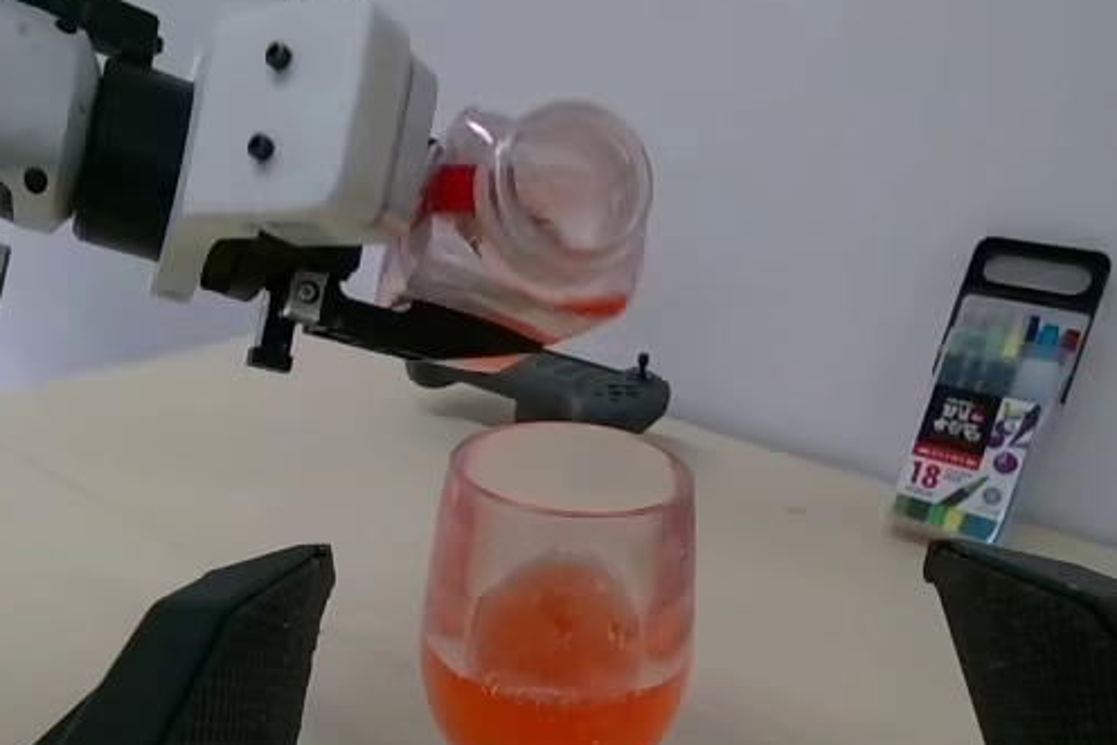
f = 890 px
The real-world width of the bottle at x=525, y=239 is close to 5.5 cm.
